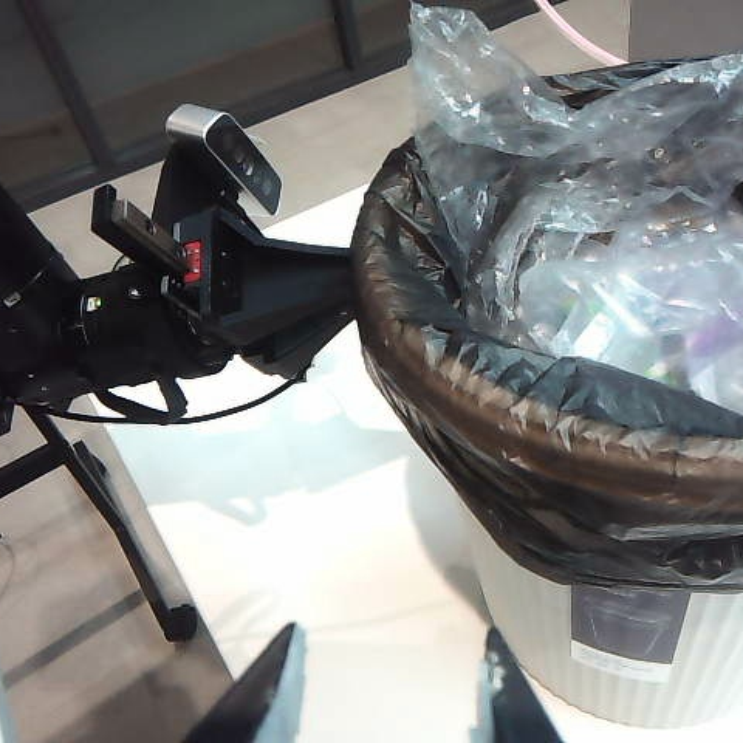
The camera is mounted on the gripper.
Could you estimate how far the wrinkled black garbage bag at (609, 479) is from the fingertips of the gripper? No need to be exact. roughly 104 millimetres
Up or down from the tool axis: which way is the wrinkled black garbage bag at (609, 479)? down
